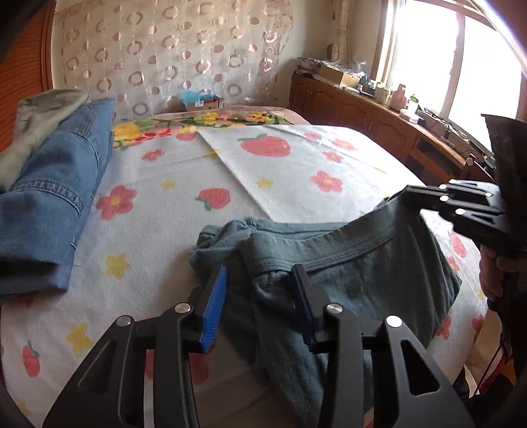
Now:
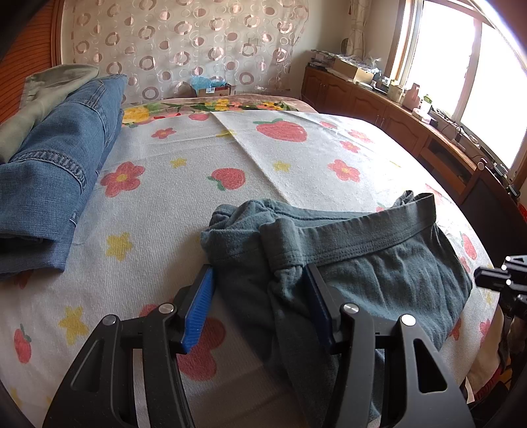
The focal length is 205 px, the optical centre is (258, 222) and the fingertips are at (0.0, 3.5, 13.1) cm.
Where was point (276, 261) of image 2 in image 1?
[255, 273]
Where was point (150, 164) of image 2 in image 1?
[141, 187]
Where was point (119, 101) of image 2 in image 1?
[109, 124]
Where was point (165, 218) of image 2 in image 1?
[157, 238]
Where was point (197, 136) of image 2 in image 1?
[184, 156]
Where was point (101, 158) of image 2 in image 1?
[96, 183]
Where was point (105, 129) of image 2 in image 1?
[97, 155]
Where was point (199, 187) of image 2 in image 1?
[188, 208]
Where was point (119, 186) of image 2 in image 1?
[114, 210]
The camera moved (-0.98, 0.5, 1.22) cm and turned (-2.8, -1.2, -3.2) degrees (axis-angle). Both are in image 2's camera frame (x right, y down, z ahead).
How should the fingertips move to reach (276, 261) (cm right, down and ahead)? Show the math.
Match in image 1: (255, 273)
Lens distortion: small
Without the rotation = (255, 273) rotated by (2.8, 1.2, 3.2) degrees = (257, 262)
Parallax in x = 257 - 276 = -19 px
Pixels from centre = 257 - 258 = -1 px
Depth = (focal length * move right - pixels from centre * move ahead) / parallax = (205 * (-0.98) - (-1) * 1.22) / (-19) = (-200.9 - (-1.22)) / (-19) = -199.68 / (-19) = 10.5 cm
Right of the camera = (x - centre x) * depth / focal length = (276 - 258) * 10.5 / 205 = 0.9 cm
Down from the camera = (y - centre y) * depth / focal length = (261 - 222) * 10.5 / 205 = 2.0 cm
From the fingertips = (right, down, depth) - fingertips = (0.9, 2.0, 10.5) - (0.0, 3.5, 13.1) = (0.9, -1.5, -2.6) cm
Between the fingers? no
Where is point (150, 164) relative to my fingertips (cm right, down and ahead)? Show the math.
Match in image 1: (141, 187)
Lens distortion: too large to triangulate
Estimated depth ~ 18.4 cm
Right of the camera ~ -11.1 cm
Down from the camera ~ -6.0 cm
From the fingertips = (right, down, depth) - fingertips = (-11.1, -6.0, 18.4) - (0.0, 3.5, 13.1) = (-11.1, -9.5, 5.3) cm
Between the fingers? no
